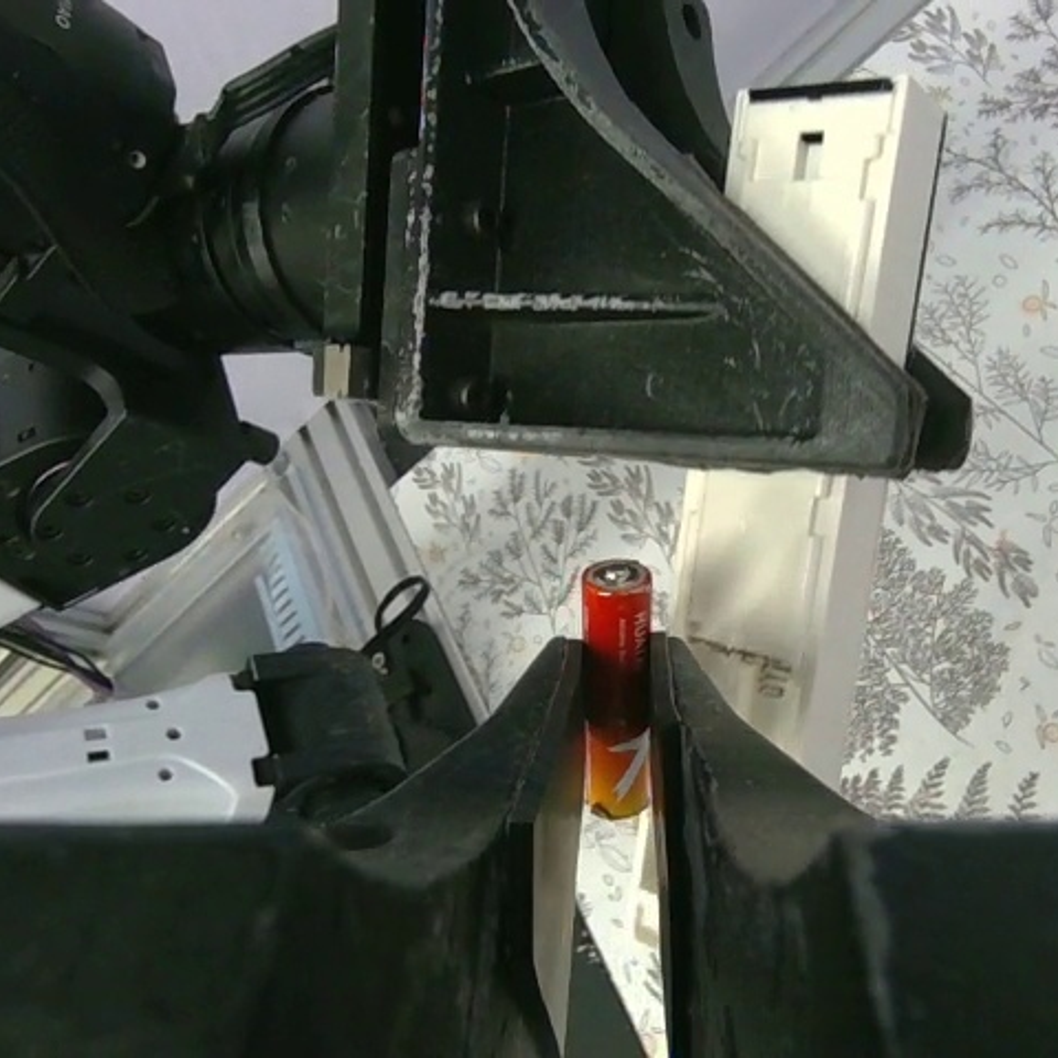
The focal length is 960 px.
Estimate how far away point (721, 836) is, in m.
0.072
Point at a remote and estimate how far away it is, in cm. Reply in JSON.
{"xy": [752, 578], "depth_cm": 15.6}
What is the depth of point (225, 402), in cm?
25.7
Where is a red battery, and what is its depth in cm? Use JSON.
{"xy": [613, 629], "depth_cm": 13.9}
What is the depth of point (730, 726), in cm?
10.3
